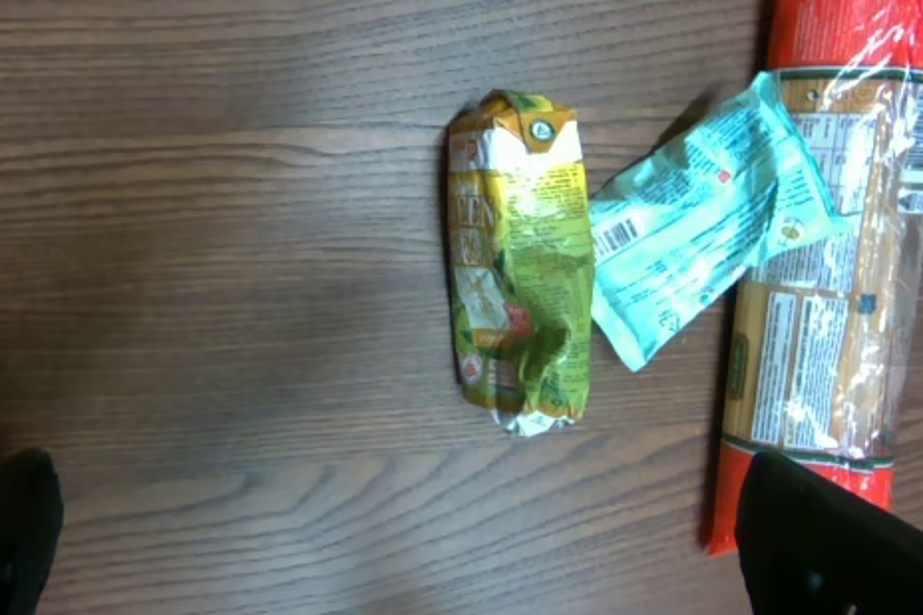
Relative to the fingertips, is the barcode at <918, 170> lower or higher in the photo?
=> Higher
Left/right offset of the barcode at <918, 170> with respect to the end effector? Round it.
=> 9 in right
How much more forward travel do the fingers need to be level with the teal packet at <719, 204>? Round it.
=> Around 8 in
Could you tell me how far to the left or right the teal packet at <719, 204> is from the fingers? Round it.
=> 6 in right
